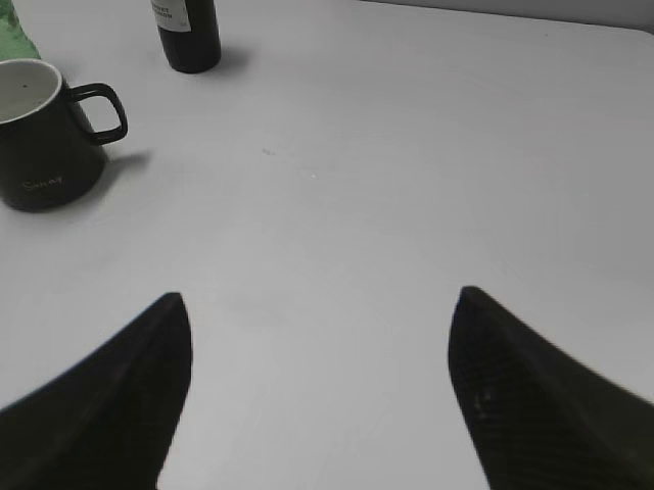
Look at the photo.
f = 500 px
What is the current distance between the fingertips and the mug at (x=46, y=137) (millimeters)?
327
